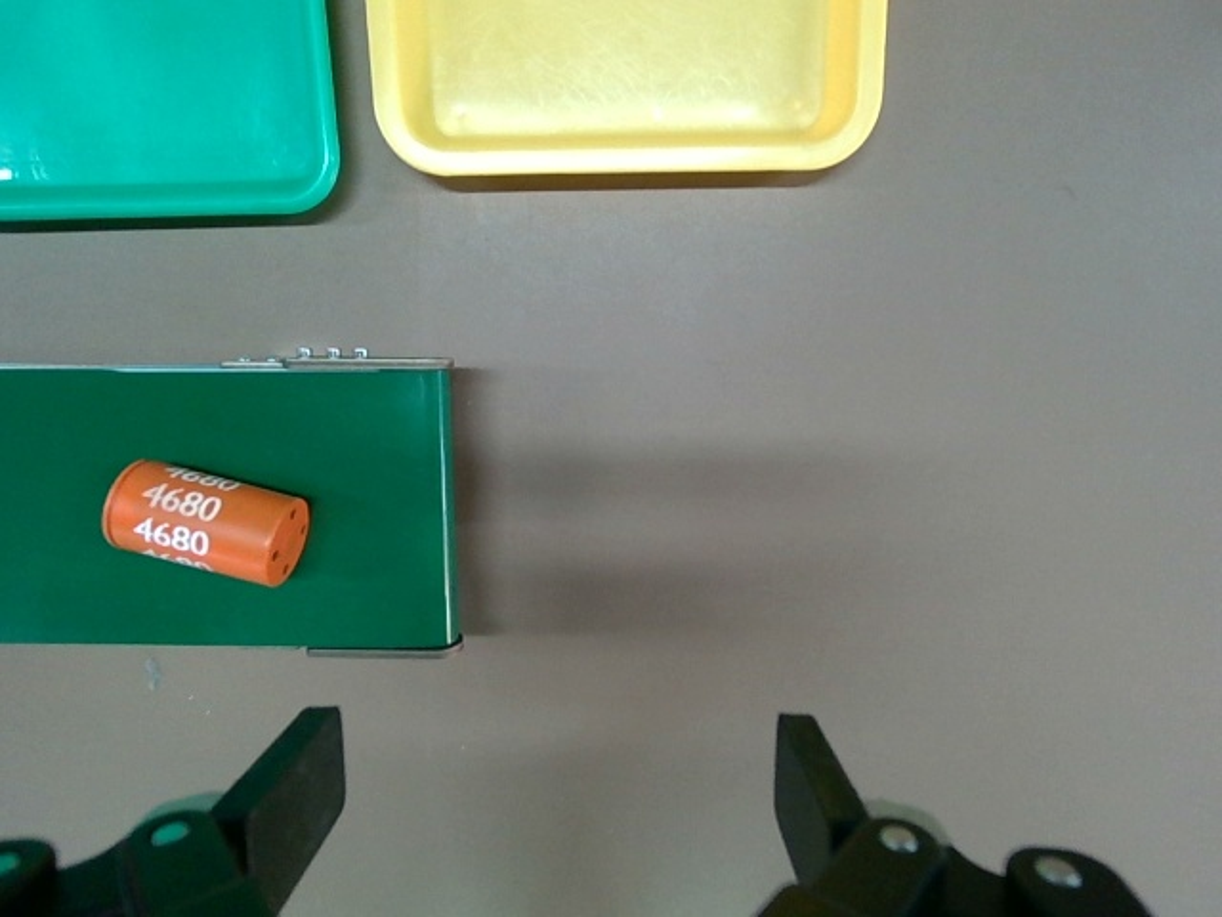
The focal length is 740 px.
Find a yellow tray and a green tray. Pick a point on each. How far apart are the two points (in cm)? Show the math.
Yellow tray: at (489, 86), depth ≈ 40.4 cm
Green tray: at (340, 430), depth ≈ 37.6 cm
Gap across the image ≈ 20.3 cm
Depth gap = 40.4 − 37.6 = 2.8 cm
Straight-line distance = √(gap across the image² + depth gap²) = √(20.3² + 2.8²) = 20.5 cm
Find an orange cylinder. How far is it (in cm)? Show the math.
Position in the image: (201, 520)
Edges: (107, 495), (302, 547)
Apparent size = √((302 − 107)² + (547 − 495)²) = 202 px
True size ≈ 9.7 cm
Depth = focal length × true size / apparent size = 740 × 9.7 / 202 = 35.5 cm
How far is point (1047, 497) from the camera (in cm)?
44.9
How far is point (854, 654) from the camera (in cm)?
47.0
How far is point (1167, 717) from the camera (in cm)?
47.8
